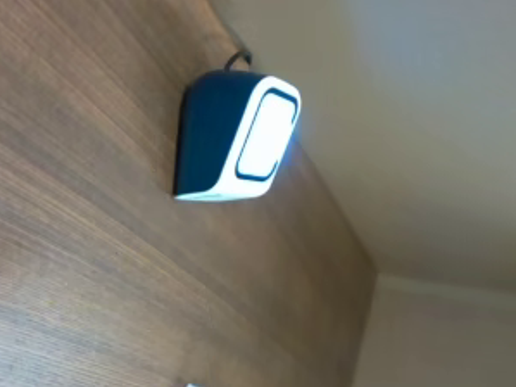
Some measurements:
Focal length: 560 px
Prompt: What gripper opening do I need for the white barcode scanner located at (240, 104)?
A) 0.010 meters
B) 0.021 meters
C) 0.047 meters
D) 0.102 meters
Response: D) 0.102 meters

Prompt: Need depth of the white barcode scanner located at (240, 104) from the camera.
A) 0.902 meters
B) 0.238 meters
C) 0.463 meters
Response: C) 0.463 meters

